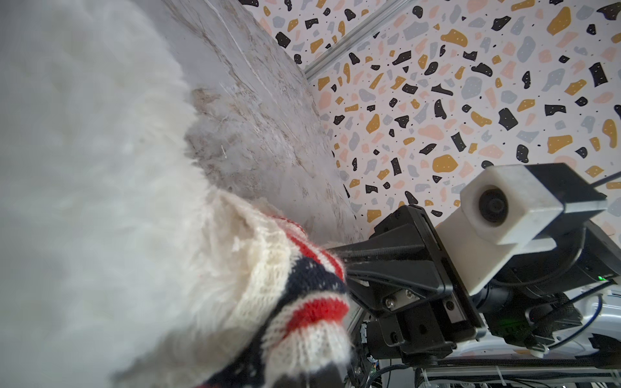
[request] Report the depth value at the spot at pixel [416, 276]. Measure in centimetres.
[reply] 14.7cm
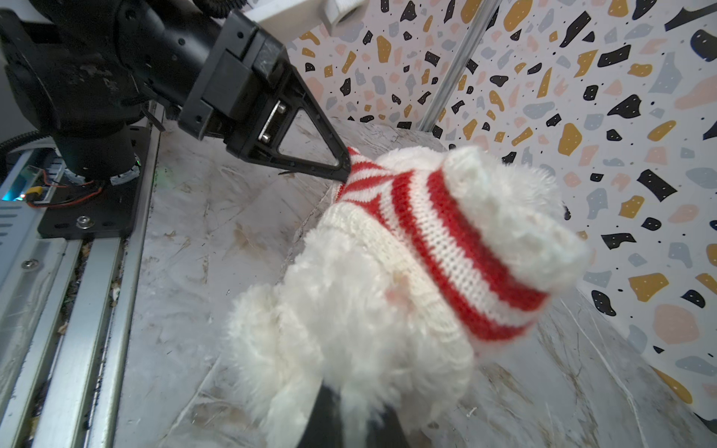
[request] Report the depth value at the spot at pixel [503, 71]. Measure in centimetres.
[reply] 65.3cm
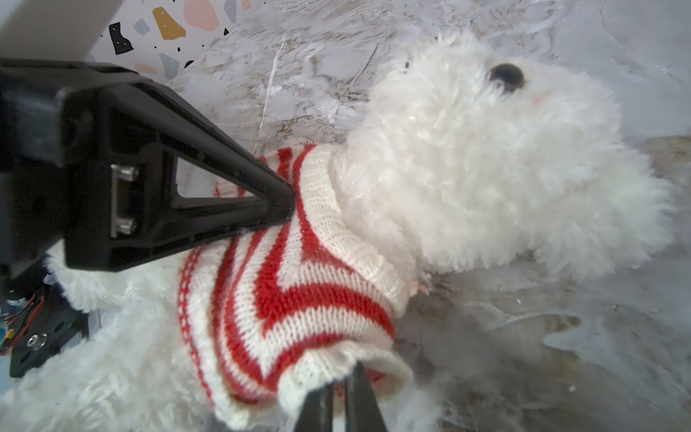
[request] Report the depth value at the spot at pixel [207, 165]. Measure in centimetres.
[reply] 10.9cm
